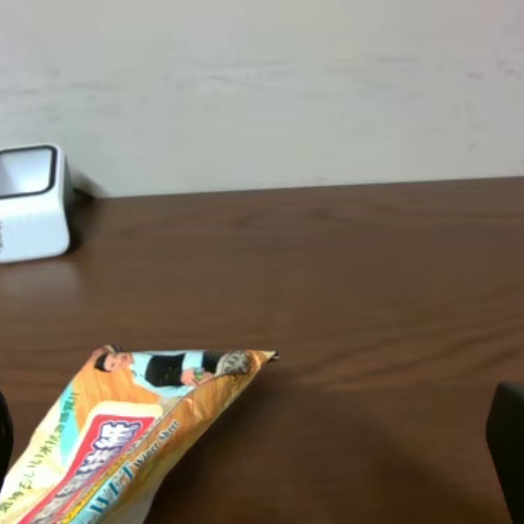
Looking down the gripper's axis, the fingertips are behind the yellow packet by 126 millimetres.
In the photo, the yellow packet is found to the left of the gripper.
